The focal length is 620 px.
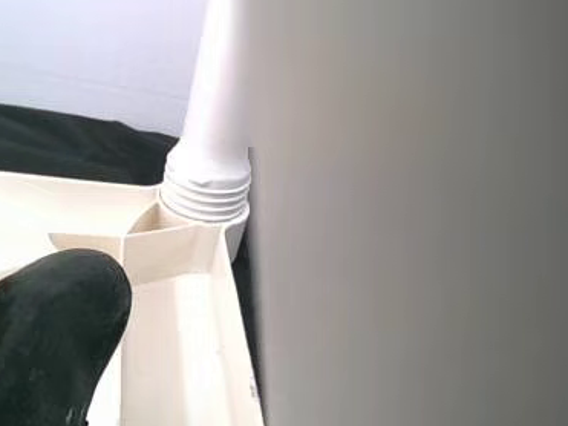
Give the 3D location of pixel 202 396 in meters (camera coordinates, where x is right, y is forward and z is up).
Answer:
(-0.041, 0.312, -0.092)

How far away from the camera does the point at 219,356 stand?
1.144 ft

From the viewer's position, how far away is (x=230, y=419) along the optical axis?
0.302 m

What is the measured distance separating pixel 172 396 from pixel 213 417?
2.3cm

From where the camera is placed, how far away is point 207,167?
1.521 feet

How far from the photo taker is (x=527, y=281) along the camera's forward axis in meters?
0.088

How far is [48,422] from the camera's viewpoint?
66 mm

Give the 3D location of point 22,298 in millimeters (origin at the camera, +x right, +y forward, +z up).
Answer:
(-32, 75, -11)

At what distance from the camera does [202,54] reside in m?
0.437

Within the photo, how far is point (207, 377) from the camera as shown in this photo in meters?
0.329

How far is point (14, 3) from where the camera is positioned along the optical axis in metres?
0.432

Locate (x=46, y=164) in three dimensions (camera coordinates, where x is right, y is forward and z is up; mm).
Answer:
(-183, 467, 37)

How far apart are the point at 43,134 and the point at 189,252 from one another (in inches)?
5.85

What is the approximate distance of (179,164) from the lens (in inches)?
18.27
